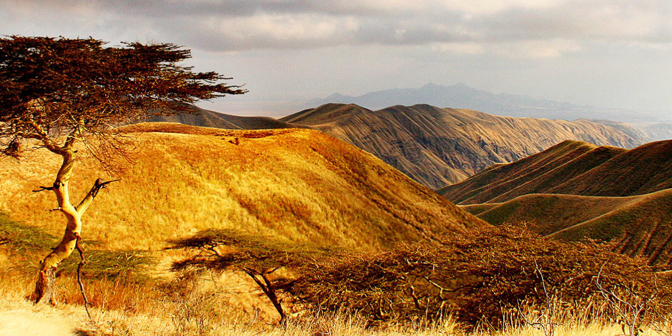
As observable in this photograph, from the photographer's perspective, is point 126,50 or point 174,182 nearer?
point 126,50

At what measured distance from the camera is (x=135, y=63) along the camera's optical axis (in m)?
14.0

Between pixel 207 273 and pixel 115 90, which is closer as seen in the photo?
pixel 115 90

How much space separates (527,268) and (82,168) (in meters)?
31.4

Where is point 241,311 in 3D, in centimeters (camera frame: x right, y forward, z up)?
(-513, 2267, -776)

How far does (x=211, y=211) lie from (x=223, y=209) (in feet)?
3.52

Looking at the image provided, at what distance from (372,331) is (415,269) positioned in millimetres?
12541

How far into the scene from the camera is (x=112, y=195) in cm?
3002

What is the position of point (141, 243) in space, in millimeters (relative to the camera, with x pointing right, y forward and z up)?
(-12610, 26994, -4900)

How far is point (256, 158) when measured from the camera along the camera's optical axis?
41881 millimetres

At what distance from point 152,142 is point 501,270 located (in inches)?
1239

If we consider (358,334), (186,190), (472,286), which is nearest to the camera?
(358,334)

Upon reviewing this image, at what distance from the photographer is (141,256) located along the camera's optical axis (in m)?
24.3

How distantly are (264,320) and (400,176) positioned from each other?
33.3 m

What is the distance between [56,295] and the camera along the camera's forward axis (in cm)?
1351

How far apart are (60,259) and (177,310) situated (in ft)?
13.9

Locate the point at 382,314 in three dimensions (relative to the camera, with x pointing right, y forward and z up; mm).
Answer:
(2019, 18403, -6353)

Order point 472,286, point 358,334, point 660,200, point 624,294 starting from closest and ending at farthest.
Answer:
point 358,334 < point 624,294 < point 472,286 < point 660,200

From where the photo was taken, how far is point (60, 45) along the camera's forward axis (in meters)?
12.7

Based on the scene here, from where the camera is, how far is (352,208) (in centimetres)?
4133

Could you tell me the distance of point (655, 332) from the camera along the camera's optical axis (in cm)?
810

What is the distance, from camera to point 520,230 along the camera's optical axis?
86.9ft

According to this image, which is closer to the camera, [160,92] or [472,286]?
[160,92]
